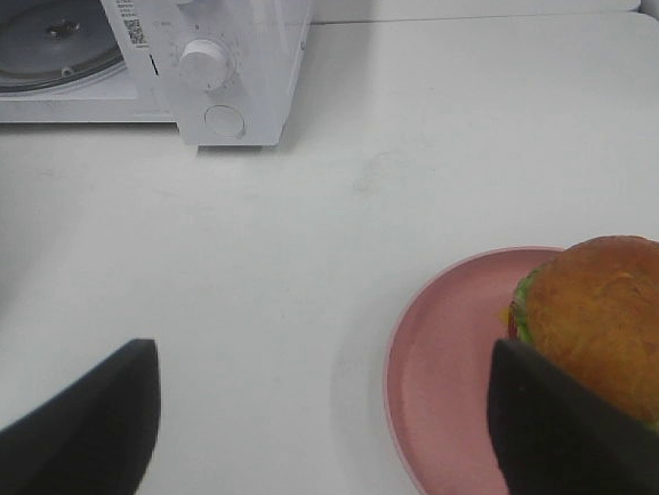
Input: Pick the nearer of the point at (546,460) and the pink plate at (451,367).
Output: The point at (546,460)
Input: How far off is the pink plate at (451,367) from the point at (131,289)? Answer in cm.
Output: ~25.3 cm
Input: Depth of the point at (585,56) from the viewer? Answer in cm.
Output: ~61.3 cm
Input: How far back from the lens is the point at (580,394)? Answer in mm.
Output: ~96 mm
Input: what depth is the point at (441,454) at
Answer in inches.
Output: ~13.6 in
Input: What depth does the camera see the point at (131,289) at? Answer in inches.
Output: ~17.9 in
